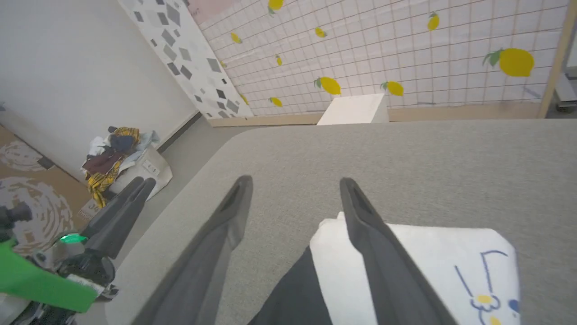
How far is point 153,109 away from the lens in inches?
63.37

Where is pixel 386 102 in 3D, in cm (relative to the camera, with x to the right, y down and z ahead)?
(39.5, -23.8, 88.3)

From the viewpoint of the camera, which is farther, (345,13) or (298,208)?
(345,13)

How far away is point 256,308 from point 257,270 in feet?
0.141

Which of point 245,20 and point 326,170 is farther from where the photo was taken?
point 245,20

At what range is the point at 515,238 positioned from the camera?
7.36 inches

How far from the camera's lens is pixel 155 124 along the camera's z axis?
1.642m

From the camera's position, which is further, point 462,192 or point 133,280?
point 133,280

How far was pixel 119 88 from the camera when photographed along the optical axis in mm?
1442

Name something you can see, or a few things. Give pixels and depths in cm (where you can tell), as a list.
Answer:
- garment [428,271]
- box [148,170]: 130.9 cm

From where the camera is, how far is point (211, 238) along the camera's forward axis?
0.070 meters

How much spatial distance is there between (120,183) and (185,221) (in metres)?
1.123

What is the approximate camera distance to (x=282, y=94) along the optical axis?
114.6 centimetres

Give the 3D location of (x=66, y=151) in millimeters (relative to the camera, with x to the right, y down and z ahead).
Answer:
(-1324, -64, 1269)

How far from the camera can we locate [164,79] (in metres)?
1.642

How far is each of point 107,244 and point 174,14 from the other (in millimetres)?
1271

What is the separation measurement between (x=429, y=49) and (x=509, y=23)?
194 mm

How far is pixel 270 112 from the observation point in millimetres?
1300
